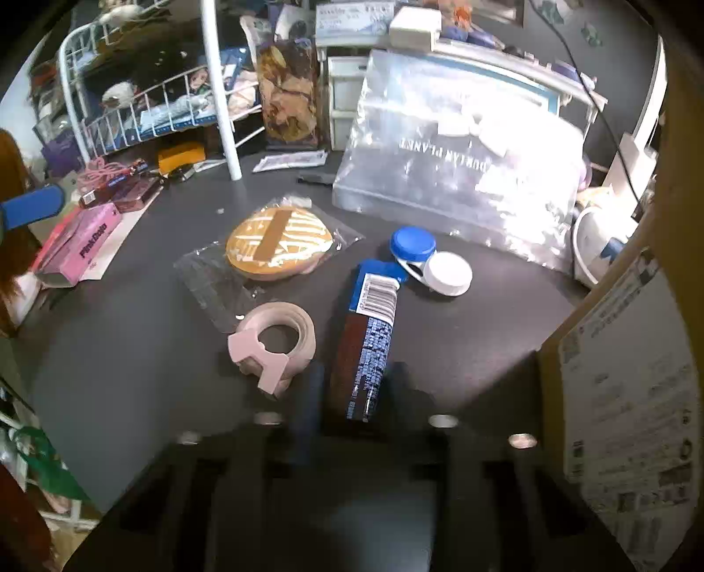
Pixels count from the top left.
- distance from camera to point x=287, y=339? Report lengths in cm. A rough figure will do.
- It's roughly 14 cm from the lens.
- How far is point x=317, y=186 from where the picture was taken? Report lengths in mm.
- Looks like 242 mm.
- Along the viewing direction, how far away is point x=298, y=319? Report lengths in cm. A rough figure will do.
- 14 cm from the camera.
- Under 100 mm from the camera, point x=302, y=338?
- no
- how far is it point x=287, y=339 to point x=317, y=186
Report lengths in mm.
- About 163 mm apart.
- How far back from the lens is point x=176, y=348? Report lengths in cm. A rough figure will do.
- Point x=176, y=348 sits about 14 cm away.
